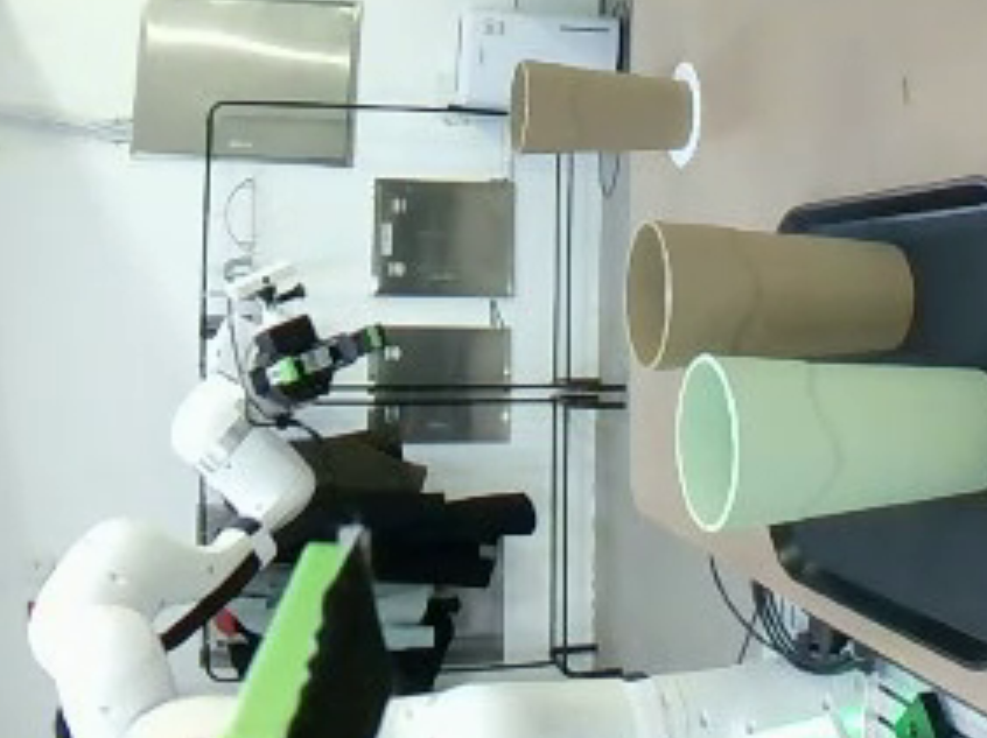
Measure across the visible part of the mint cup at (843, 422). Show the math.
Actual span ≈ 7.3 cm
Edges: (843, 365), (843, 512)
Apparent span = 512 - 365 = 147 px
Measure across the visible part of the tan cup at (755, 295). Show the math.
Actual span ≈ 16.9 cm
Edges: (628, 295), (911, 295)
Apparent span = 911 - 628 = 283 px
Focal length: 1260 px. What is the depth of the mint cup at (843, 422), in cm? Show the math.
Distance = focal length * actual span / apparent span = 1260 * 7.3 / 147 = 62.6 cm
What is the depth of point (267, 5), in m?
4.481
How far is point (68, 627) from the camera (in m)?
1.023
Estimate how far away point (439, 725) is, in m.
0.988
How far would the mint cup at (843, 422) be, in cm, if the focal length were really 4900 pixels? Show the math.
Distance = focal length * actual span / apparent span = 4900 * 7.3 / 147 = 243.3 cm
